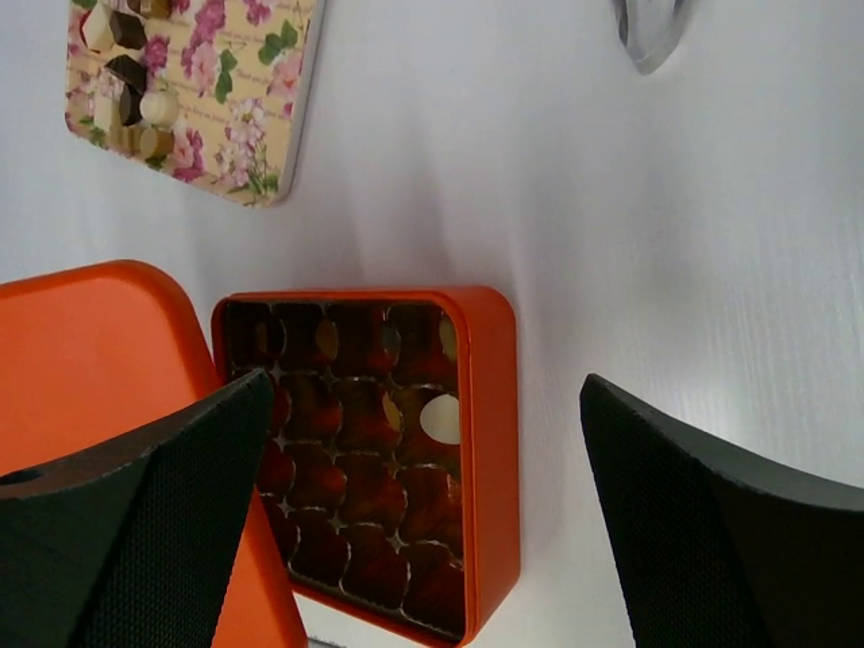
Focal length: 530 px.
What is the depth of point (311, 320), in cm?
31.4
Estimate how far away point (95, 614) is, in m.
0.07
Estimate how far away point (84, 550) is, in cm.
7.1
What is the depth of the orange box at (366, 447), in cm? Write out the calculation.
Real span ≈ 18.2 cm
Opposite edges: (363, 290), (371, 621)
Span in the image = √((371 - 363)² + (621 - 290)²) = 331 px
Depth = focal length × real span / span in the image = 530 × 18.2 / 331 = 29.1 cm
